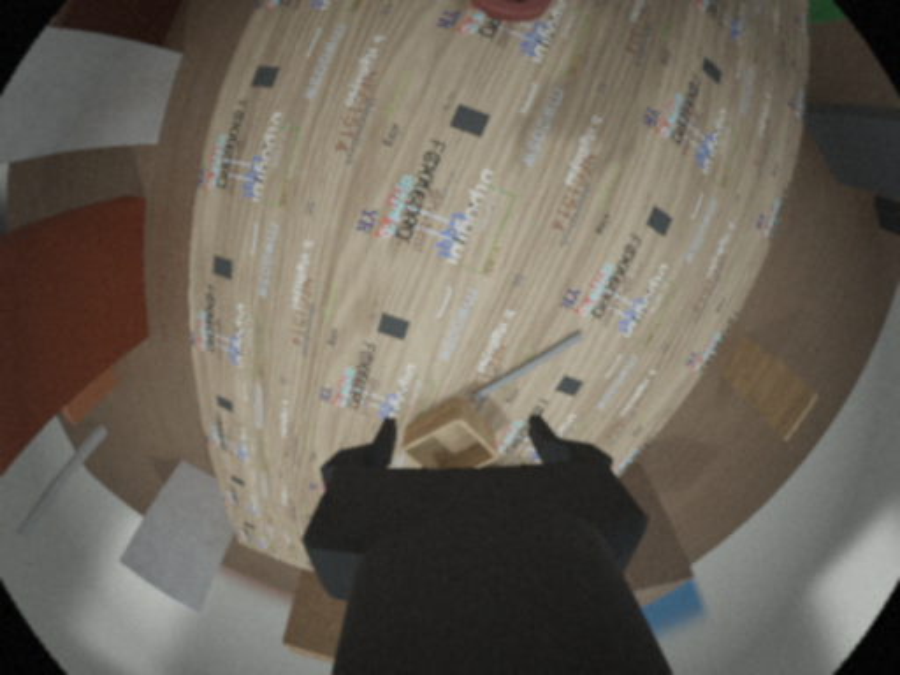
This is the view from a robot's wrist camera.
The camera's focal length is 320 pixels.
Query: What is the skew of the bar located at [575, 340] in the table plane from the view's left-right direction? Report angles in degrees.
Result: 35
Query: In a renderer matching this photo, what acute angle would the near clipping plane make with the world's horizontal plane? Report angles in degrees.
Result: 27
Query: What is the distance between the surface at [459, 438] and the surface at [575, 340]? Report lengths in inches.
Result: 8
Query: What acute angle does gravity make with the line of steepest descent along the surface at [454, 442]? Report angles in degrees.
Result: 89
